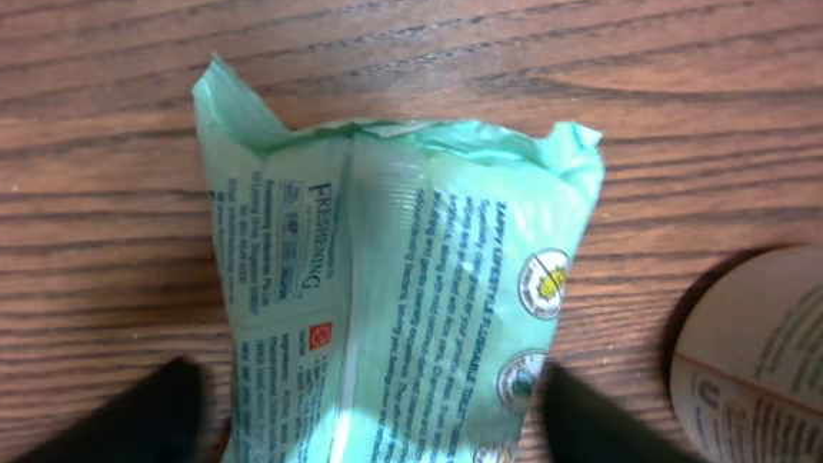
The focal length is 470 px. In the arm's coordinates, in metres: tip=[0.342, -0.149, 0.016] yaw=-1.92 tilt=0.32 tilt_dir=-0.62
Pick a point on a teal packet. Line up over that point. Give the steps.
Teal packet: pixel (399, 226)
Where the gripper would land: (363, 384)
Error right in the picture ≈ 0.006 m
Error up in the picture ≈ 0.034 m
Picture right, in the arm's axes = (cos(yaw), sin(yaw)) = (cos(-1.92), sin(-1.92)) = (-0.342, -0.940)
Picture up, in the arm's axes = (-sin(yaw), cos(yaw)) = (0.940, -0.342)
Move = error right × picture right + error up × picture up = 0.006 × (-0.342, -0.940) + 0.034 × (0.940, -0.342) = (0.030, -0.017) m
Goal = tip + move = (0.342, -0.149) + (0.030, -0.017) = (0.372, -0.166) m
Distance to move = √(0.030² + (-0.017)²) = 0.034 m
Already lined up (within 0.02 m)? 0.034 ≥ 0.02, so no
